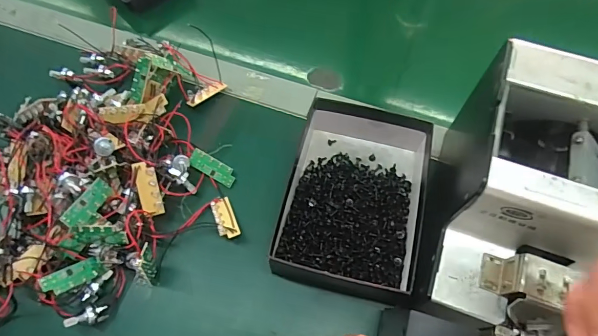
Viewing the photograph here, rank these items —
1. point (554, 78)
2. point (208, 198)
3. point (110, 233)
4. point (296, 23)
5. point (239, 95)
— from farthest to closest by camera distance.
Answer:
point (296, 23)
point (239, 95)
point (208, 198)
point (110, 233)
point (554, 78)

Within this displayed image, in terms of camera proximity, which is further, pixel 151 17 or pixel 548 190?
pixel 151 17

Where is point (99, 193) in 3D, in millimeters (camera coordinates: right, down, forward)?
(-169, 22, 338)

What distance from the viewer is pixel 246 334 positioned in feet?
1.065

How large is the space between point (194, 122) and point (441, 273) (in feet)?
0.925

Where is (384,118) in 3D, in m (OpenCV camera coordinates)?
(0.080, -0.046, 0.374)

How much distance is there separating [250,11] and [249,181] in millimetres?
533

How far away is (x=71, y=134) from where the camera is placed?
381mm

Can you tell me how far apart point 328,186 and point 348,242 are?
0.057 metres

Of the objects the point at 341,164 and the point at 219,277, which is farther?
the point at 341,164

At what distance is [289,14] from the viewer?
2.646ft

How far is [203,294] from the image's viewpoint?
34.1cm

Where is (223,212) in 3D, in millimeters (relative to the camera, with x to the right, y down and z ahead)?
(-69, 41, 366)

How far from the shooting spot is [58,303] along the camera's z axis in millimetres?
327

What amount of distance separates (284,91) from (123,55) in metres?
0.183

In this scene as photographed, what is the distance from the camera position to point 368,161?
39.7cm

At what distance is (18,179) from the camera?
1.185 ft

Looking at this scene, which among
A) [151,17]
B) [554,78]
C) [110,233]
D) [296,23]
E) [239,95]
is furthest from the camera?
[296,23]

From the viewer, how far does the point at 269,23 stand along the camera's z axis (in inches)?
32.47

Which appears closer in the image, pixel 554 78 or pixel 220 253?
pixel 554 78

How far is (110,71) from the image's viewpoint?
0.433 metres

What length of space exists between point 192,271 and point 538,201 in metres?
0.270
